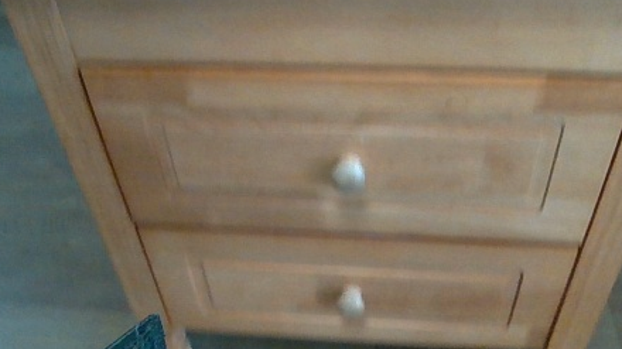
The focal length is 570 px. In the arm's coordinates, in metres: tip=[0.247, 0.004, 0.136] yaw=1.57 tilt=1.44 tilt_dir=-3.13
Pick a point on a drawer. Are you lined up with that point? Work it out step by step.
Drawer: pixel (390, 153)
Spot straight below the gripper: below the picture
Offset right in the picture ≈ 0.021 m
Offset up in the picture ≈ 0.276 m
Picture right, in the arm's axes = (cos(yaw), sin(yaw)) = (cos(1.57), sin(1.57)) = (0.001, 1.000)
Picture up, in the arm's axes = (-sin(yaw), cos(yaw)) = (-1.000, 0.001)
Move = offset right * picture right + offset up * picture up = 0.021 * (0.001, 1.000) + 0.276 * (-1.000, 0.001) = (-0.276, 0.021) m
Target = tip + move = (0.247, 0.004) + (-0.276, 0.021) = (-0.029, 0.025) m
Length of the move = sqrt((-0.276)^2 + 0.021^2) = 0.277 m
Lined up (within 0.02 m)? 0.277 >= 0.02, so no
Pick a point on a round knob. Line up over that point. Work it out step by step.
Round knob: pixel (349, 175)
Spot straight below the gripper: below the picture
Offset right in the picture ≈ -0.009 m
Offset up in the picture ≈ 0.271 m
Picture right, in the arm's axes = (cos(yaw), sin(yaw)) = (cos(1.57), sin(1.57)) = (0.001, 1.000)
Picture up, in the arm's axes = (-sin(yaw), cos(yaw)) = (-1.000, 0.001)
Move = offset right * picture right + offset up * picture up = -0.009 * (0.001, 1.000) + 0.271 * (-1.000, 0.001) = (-0.271, -0.009) m
Target = tip + move = (0.247, 0.004) + (-0.271, -0.009) = (-0.024, -0.005) m
Length of the move = sqrt((-0.271)^2 + (-0.009)^2) = 0.271 m
Already lined up (within 0.02 m)? 0.271 >= 0.02, so no
